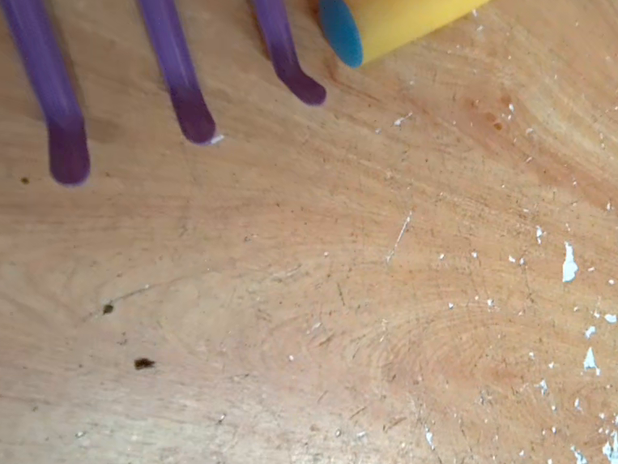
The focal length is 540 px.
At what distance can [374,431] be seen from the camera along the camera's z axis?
22.6 cm

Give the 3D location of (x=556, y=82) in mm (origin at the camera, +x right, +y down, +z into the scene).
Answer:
(111, -64, 226)

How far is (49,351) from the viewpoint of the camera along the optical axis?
19.1 centimetres

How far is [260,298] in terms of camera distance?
0.672 feet

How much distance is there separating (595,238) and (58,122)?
0.220m

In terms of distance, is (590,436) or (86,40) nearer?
(86,40)

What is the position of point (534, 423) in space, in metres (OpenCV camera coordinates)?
(0.109, 0.088, 0.251)

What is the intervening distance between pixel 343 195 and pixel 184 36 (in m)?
0.070

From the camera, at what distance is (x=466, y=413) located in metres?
0.238

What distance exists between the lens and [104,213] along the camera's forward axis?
188 mm

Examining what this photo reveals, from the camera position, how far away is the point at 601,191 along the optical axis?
242mm

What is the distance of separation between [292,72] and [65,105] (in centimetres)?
6.4

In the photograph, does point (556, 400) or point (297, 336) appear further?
point (556, 400)

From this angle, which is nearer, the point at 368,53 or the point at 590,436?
the point at 368,53

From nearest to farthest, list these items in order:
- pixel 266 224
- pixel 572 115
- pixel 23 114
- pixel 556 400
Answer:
pixel 23 114, pixel 266 224, pixel 572 115, pixel 556 400

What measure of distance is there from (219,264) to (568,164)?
6.16 inches

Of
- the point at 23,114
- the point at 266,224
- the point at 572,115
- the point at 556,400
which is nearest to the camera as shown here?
the point at 23,114

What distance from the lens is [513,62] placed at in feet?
0.716

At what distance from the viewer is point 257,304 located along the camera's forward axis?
0.205m

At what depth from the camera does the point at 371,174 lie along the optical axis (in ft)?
0.684

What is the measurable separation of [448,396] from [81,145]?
16.1 cm

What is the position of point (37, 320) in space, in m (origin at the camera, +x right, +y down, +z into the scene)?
(-0.073, 0.023, 0.188)

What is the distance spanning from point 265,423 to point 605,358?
17.2cm
